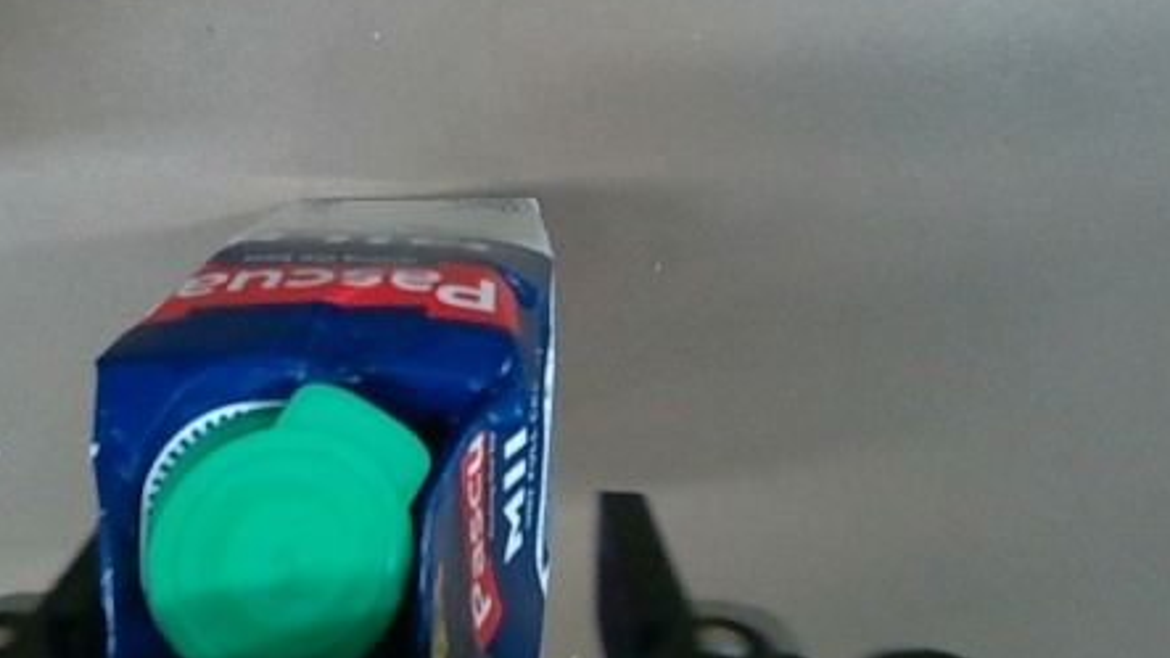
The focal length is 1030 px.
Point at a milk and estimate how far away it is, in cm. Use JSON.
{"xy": [347, 336], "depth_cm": 12.7}
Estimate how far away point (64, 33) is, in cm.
30.4
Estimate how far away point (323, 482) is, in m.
0.11
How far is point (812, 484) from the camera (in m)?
0.32
